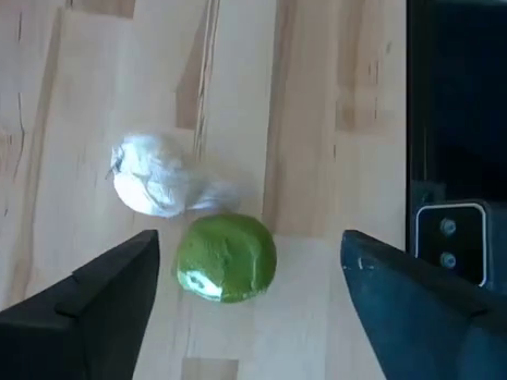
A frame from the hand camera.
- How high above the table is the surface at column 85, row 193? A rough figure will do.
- It's 0 inches up.
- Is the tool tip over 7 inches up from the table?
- No
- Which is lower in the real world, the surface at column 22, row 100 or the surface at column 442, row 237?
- The surface at column 22, row 100 is lower.
